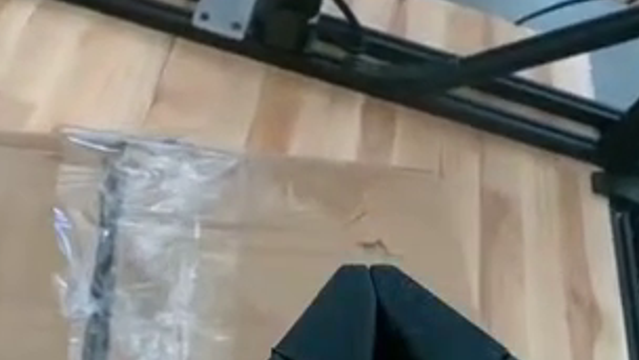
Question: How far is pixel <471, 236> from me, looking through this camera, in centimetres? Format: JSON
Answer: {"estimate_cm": 61.3}

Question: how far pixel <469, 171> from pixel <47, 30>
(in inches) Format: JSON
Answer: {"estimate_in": 16.2}

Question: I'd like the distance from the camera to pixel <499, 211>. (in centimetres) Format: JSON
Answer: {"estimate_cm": 63.8}

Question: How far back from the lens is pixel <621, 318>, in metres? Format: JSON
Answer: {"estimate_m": 0.607}

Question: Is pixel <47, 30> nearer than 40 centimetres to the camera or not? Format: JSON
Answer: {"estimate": false}

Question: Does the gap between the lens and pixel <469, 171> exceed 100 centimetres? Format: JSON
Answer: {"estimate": false}

